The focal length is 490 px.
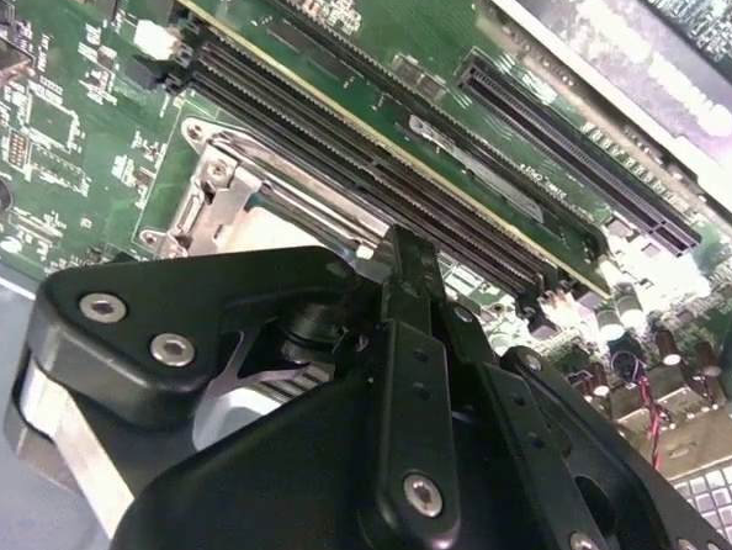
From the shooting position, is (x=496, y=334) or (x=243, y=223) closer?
(x=243, y=223)

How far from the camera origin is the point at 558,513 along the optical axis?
0.229ft

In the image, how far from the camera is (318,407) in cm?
8.0

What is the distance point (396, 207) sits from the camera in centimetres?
16.5

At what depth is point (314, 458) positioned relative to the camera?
0.071m

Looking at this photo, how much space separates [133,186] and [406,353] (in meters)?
0.141

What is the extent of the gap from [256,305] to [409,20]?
0.090 metres

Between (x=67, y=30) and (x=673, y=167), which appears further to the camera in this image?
(x=67, y=30)

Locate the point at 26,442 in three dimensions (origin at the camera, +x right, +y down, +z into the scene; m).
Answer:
(-0.057, 0.028, 0.082)

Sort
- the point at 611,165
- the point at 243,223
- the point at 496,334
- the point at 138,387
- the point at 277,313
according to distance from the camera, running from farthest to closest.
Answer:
the point at 496,334 → the point at 243,223 → the point at 611,165 → the point at 277,313 → the point at 138,387

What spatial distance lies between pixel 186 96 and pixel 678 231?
0.523 ft

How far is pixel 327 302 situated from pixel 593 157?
3.45 inches

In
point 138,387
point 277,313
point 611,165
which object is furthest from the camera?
point 611,165

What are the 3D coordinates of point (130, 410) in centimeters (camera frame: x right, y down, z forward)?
(-3.4, 2.0, 7.1)

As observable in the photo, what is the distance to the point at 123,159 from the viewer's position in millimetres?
177

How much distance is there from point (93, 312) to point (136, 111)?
0.380 feet

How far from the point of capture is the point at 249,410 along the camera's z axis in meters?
0.252

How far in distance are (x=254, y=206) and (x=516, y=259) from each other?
0.094m

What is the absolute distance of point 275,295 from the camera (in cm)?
9.8

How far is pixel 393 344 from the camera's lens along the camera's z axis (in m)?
0.093

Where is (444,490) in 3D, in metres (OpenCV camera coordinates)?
(0.011, 0.030, 0.067)

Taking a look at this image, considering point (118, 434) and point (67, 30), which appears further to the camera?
point (67, 30)

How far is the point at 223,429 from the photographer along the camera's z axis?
239 millimetres
